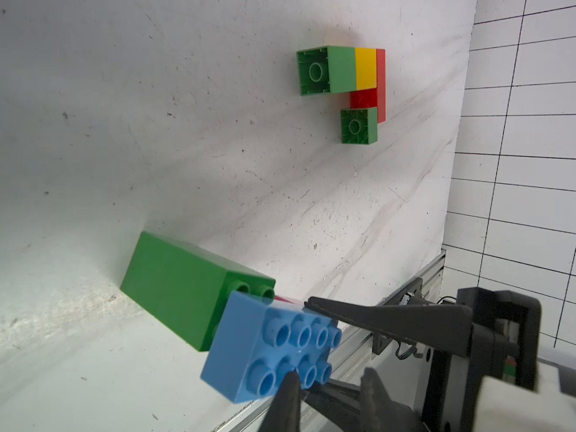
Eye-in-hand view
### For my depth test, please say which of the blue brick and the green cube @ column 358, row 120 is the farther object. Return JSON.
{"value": "green cube"}

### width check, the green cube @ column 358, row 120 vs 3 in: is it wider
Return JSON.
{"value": false}

